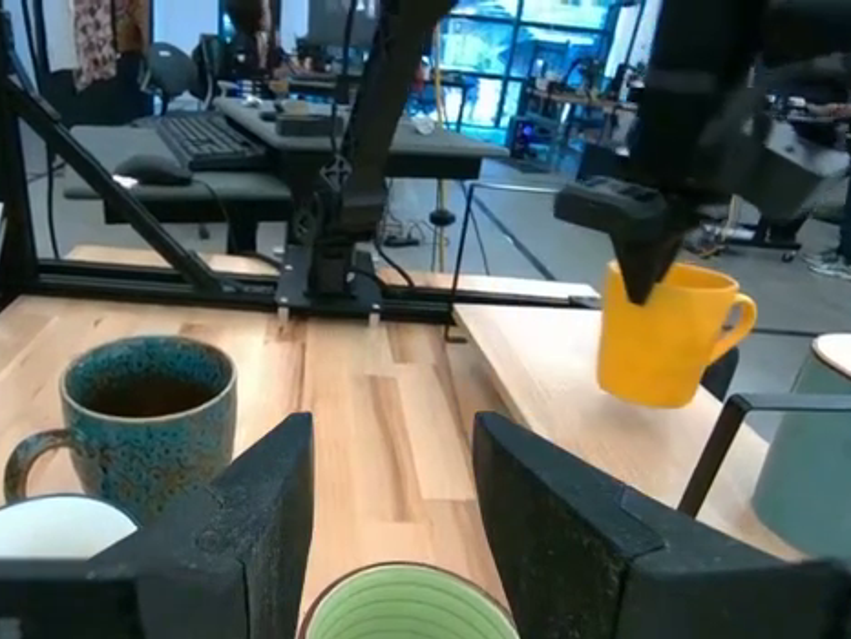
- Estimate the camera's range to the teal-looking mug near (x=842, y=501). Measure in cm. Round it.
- ~34 cm.
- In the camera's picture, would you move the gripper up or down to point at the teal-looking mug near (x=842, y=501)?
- Down.
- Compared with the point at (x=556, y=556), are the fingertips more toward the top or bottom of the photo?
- Top.
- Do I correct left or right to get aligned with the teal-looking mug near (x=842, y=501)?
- Right.
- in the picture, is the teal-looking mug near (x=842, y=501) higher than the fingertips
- No.
